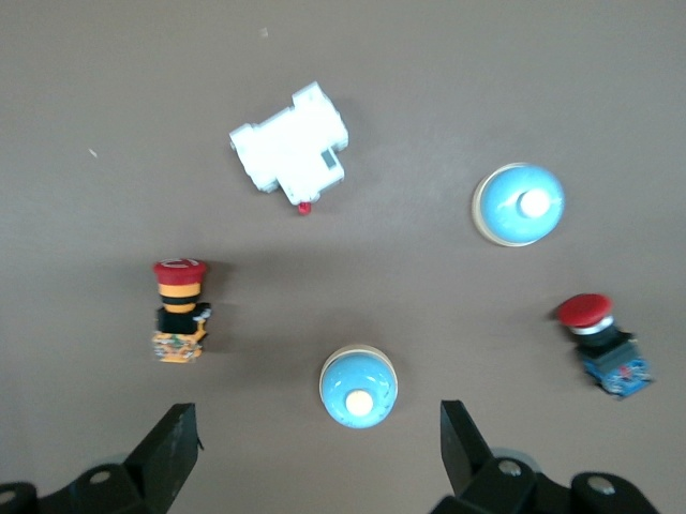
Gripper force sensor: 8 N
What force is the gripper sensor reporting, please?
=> 8 N
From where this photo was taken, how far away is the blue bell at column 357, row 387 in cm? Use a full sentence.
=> The blue bell at column 357, row 387 lies at roughly 31 centimetres from the camera.
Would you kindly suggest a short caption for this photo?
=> Small items below a robot gripper
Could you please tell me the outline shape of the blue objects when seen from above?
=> Round
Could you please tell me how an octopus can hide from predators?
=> An octopus can change its colour and skin texture to blend in with its surroundings.
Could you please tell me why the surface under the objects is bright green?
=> It's actually grey, not green.
